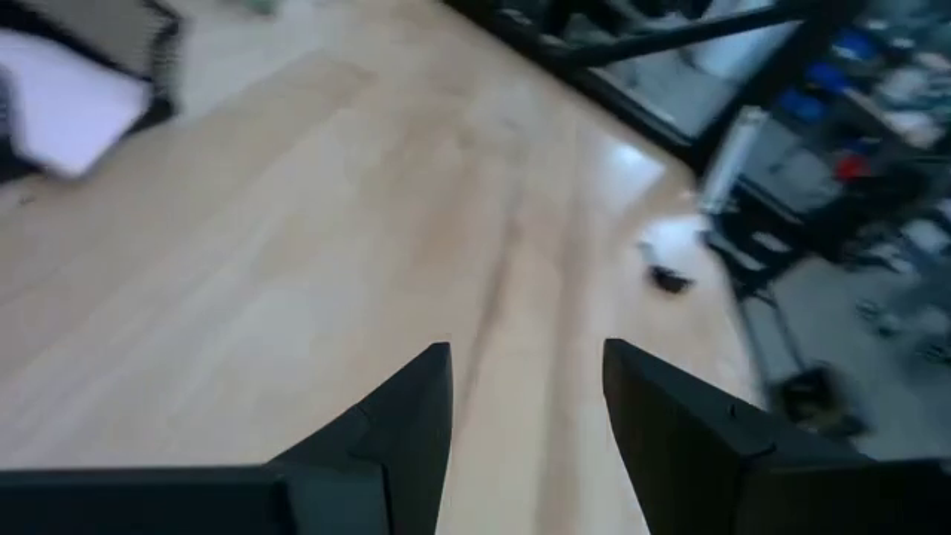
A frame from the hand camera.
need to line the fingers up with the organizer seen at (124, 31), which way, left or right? left
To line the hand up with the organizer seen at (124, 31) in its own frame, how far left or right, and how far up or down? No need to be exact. The gripper should go 18 cm to the left and 9 cm up.
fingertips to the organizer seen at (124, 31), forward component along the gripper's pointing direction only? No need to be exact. The organizer seen at (124, 31): 16 cm.
